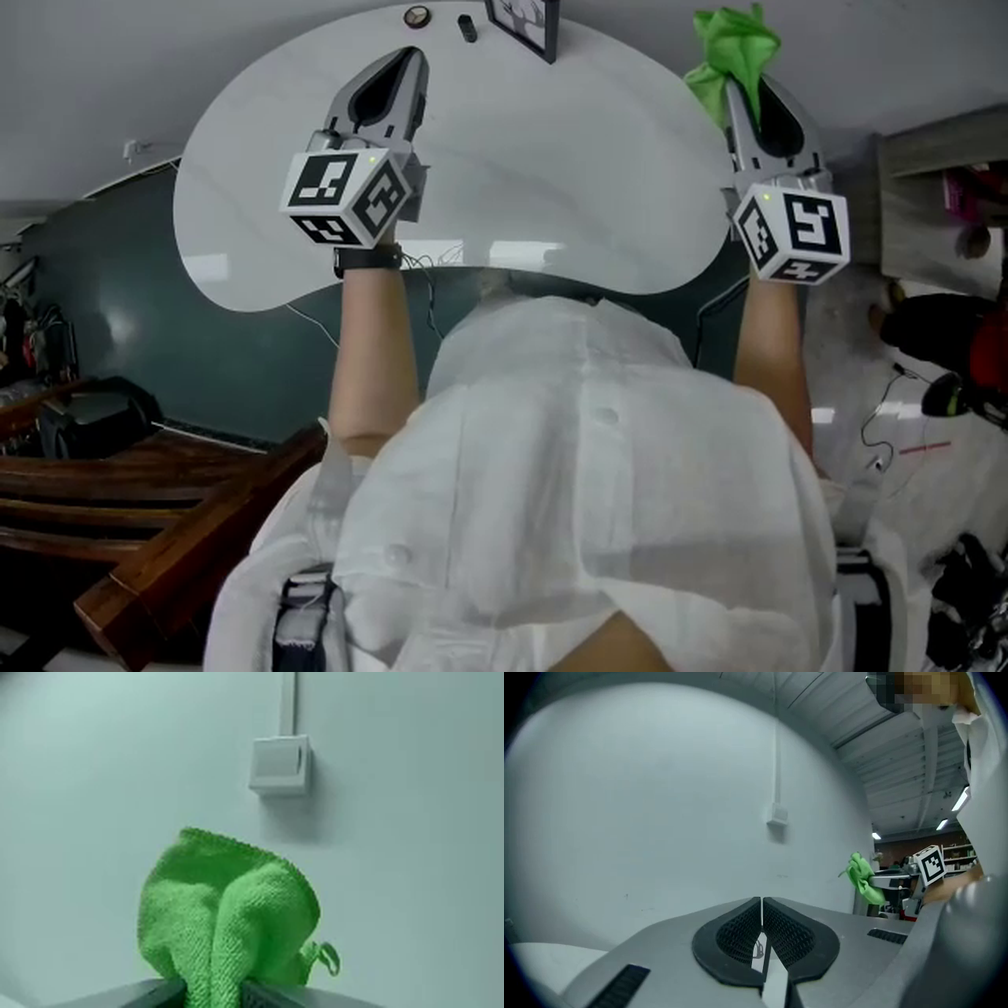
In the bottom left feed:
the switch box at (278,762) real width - 9.2 cm.
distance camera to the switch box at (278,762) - 43.6 cm.
